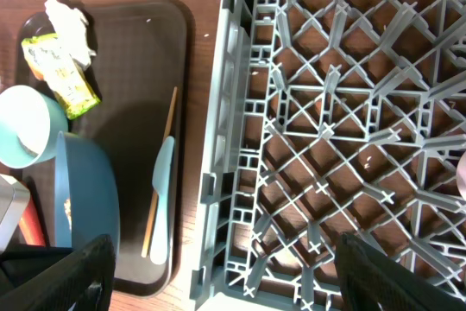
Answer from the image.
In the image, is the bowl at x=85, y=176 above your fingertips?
Yes.
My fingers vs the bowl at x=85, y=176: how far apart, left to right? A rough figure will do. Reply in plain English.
The lateral offset of the bowl at x=85, y=176 from the gripper fingertips is 5 in left.
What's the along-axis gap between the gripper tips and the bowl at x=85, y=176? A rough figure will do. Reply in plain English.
The axial distance from the jaws to the bowl at x=85, y=176 is 6 in.
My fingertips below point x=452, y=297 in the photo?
No.
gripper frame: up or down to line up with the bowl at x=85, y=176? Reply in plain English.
For pointing at the bowl at x=85, y=176, the required vertical shift in the end effector's frame is down.
